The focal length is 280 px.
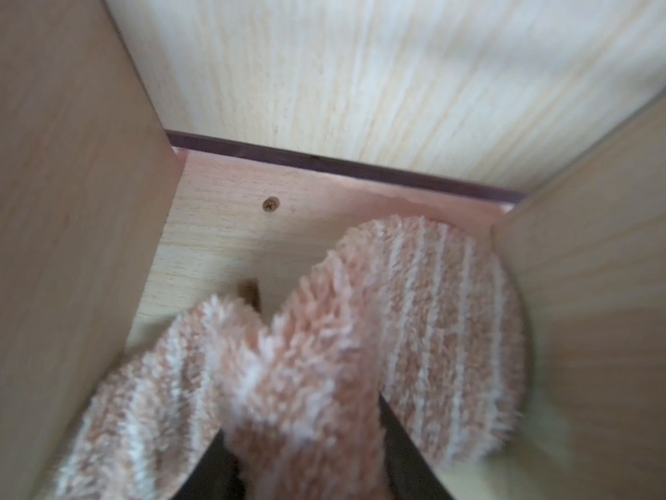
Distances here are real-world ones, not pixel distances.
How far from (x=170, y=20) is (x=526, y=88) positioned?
12.0cm

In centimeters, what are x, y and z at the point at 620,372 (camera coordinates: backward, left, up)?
(-9.5, -8.6, -3.5)

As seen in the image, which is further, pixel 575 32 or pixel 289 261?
pixel 289 261

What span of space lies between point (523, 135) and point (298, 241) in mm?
106

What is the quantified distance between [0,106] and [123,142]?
45mm

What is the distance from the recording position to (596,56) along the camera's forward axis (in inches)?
3.52

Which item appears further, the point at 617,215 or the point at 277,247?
the point at 277,247

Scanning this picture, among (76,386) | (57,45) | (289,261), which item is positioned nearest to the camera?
(57,45)

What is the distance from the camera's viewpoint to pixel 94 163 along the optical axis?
0.09 metres

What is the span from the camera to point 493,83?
0.10 metres

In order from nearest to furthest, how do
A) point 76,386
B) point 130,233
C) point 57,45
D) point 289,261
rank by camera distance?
point 57,45 < point 76,386 < point 130,233 < point 289,261

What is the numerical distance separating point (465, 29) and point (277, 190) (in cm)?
10.6

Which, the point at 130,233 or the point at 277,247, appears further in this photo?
the point at 277,247

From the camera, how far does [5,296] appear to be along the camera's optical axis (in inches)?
2.48

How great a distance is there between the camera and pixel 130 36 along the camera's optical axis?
0.09m

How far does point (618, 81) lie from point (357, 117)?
3.19 inches

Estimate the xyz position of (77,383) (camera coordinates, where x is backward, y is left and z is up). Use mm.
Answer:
(-91, 91, -44)

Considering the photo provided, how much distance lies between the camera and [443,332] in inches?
4.63

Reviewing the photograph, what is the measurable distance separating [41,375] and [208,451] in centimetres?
5.8

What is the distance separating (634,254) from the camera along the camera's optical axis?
0.10 m

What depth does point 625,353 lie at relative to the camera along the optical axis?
0.09 metres

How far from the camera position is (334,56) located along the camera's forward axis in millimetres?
94

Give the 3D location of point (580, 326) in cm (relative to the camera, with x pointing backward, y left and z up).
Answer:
(-10.8, -8.6, -2.5)
